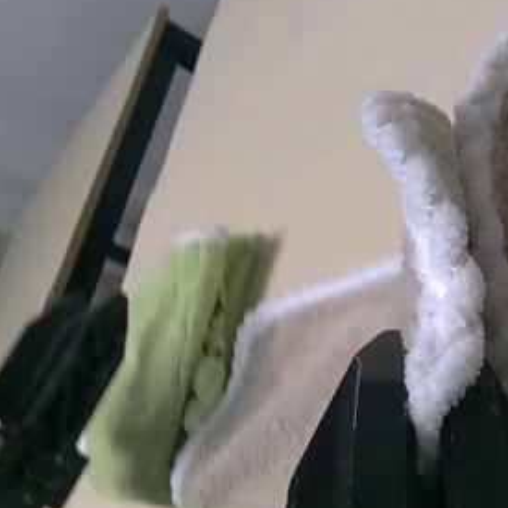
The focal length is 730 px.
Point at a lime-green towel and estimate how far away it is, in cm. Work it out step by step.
Pixel: (169, 385)
Edges: (118, 497), (219, 231)
Size in pixels = sqrt((219 - 118)**2 + (497 - 231)**2) = 285 px
Real size ~ 15.1 cm
Distance = focal length * real size / size in pixels = 730 * 15.1 / 285 = 38.7 cm
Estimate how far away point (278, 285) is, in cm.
39.2
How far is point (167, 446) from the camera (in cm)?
37.4
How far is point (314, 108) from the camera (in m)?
0.455
